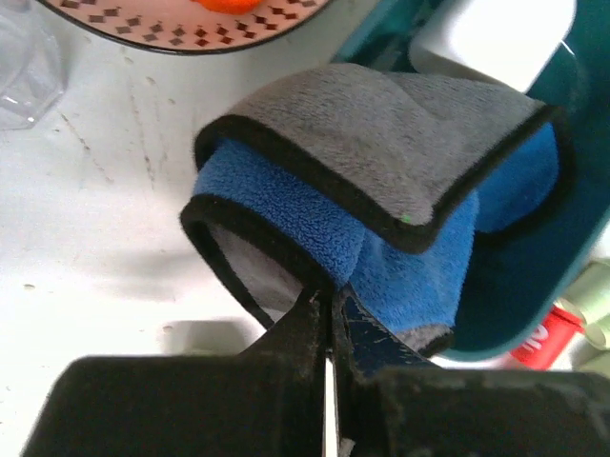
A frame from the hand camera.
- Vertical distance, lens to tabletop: 21.7 cm
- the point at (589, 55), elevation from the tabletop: 1.5 cm
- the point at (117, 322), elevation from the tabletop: 0.0 cm
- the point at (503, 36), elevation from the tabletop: 4.4 cm
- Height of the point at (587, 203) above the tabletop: 4.8 cm
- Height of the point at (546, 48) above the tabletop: 4.3 cm
